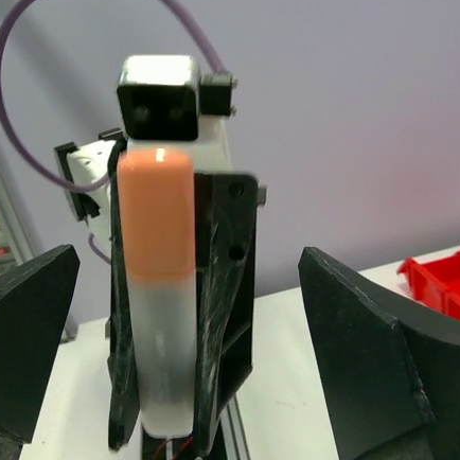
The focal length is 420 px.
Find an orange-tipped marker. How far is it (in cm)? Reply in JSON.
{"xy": [156, 178], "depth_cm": 12.9}
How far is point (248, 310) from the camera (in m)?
0.216
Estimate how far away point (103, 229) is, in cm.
55.3
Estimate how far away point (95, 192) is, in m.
0.488
